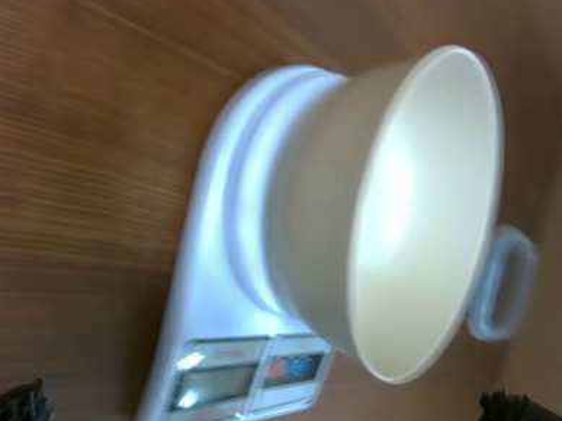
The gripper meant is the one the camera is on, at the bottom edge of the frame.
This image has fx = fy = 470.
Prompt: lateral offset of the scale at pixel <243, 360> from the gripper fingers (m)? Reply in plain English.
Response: Close to 0.020m to the left.

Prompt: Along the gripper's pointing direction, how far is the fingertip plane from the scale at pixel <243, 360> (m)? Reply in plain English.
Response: 0.146m along the approach axis.

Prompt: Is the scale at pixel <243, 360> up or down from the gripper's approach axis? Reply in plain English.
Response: You'd move down.

